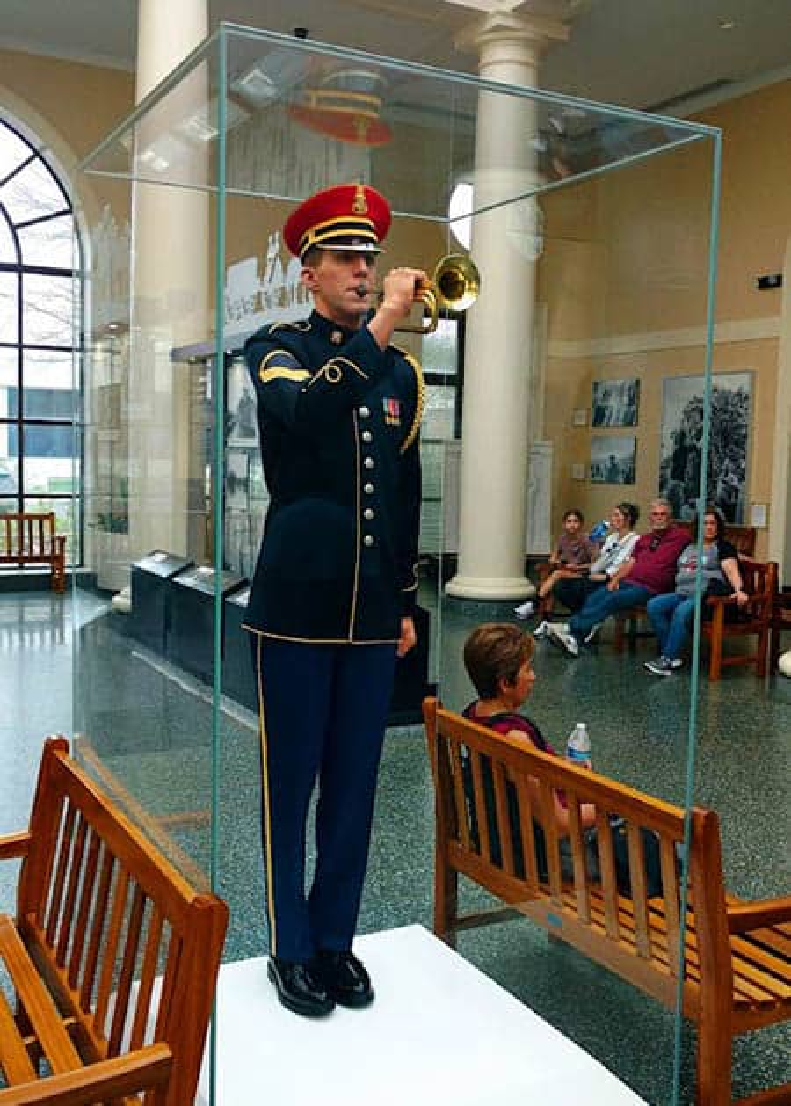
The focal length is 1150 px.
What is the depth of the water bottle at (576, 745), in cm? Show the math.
Edges: (579, 722), (579, 765)
Real size ≈ 11.0 cm
Size in the image = 765 − 722 = 43 px
Depth = focal length × real size ÷ size in the image = 1150 × 11.0 ÷ 43 = 294.2 cm
